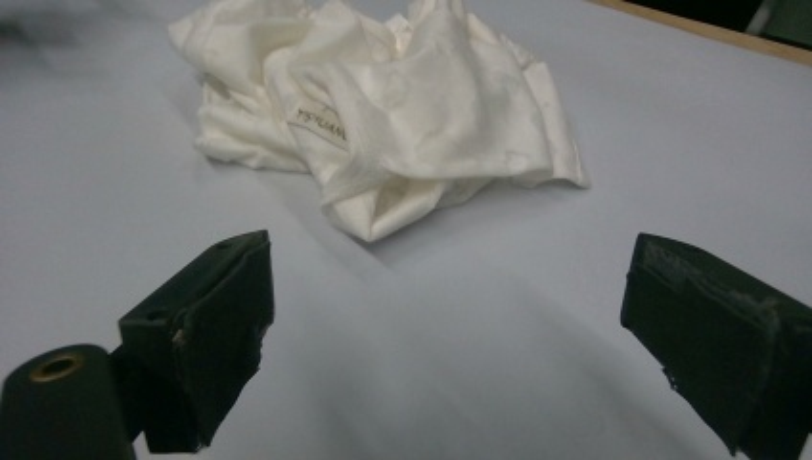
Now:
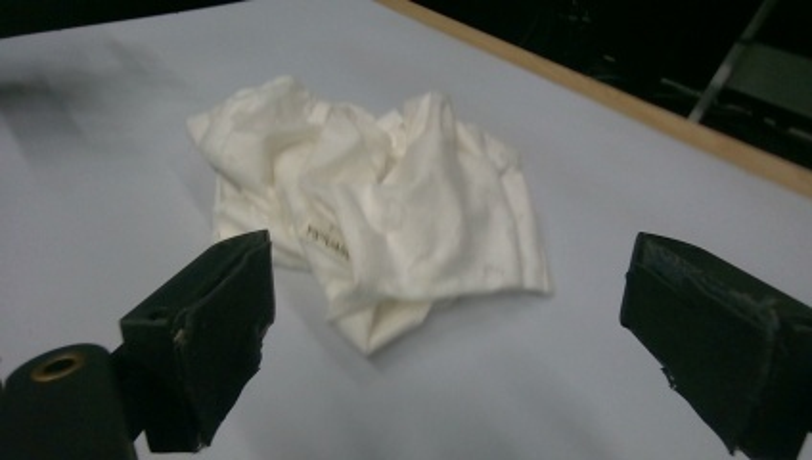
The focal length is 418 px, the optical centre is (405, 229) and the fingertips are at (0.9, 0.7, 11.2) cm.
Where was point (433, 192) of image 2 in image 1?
[442, 64]
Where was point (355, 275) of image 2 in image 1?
[351, 148]
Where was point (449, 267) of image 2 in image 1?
[463, 145]
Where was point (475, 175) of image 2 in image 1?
[492, 62]
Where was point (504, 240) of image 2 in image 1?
[528, 125]
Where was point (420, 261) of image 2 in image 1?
[429, 138]
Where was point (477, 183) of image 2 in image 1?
[494, 69]
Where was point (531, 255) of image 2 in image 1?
[561, 144]
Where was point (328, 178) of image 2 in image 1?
[320, 60]
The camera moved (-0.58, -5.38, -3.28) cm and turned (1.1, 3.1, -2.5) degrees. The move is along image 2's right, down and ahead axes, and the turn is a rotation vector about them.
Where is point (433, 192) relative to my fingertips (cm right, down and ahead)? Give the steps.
Same point in image 1: (442, 64)
Lens distortion: small
With the camera's turn undone = (442, 64) rotated by (-1.1, -3.1, 2.5) degrees = (426, 75)
Disparity in y = 75 - 192 = -117 px
Pixels from centre = 75 - 229 = -154 px
Depth = (focal length × move down - pixels from centre × move ahead) / disparity = (418 × (-5.38) - (-154) × (-3.28)) / (-117) = (-2248.84 - 505.12) / (-117) = -2753.96 / (-117) = 23.5 cm
Right of the camera = (x - centre x) × depth / focal length = (433 - 405) × 23.5 / 418 = 1.6 cm
Down from the camera = (y - centre y) × depth / focal length = (192 - 229) × 23.5 / 418 = -2.1 cm
Offset = (right, down, depth) - fingertips = (1.6, -2.1, 23.5) - (0.9, 0.7, 11.2) = (0.7, -2.8, 12.3) cm
Between the fingers? no
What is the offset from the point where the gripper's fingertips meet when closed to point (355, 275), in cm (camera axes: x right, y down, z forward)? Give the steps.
Same point in image 1: (351, 148)
Lens distortion: small
With the camera's turn undone = (351, 148) rotated by (-1.1, -3.1, 2.5) degrees = (332, 153)
Disparity in y = 153 - 275 = -122 px
Pixels from centre = 153 - 229 = -76 px
Depth = (focal length × move down - pixels from centre × move ahead) / disparity = (418 × (-5.38) - (-76) × (-3.28)) / (-122) = (-2248.84 - 249.28) / (-122) = -2498.12 / (-122) = 20.5 cm
Right of the camera = (x - centre x) × depth / focal length = (355 - 405) × 20.5 / 418 = -2.5 cm
Down from the camera = (y - centre y) × depth / focal length = (275 - 229) × 20.5 / 418 = 2.3 cm
Offset = (right, down, depth) - fingertips = (-2.5, 2.3, 20.5) - (0.9, 0.7, 11.2) = (-3.4, 1.6, 9.3) cm
Between the fingers? no
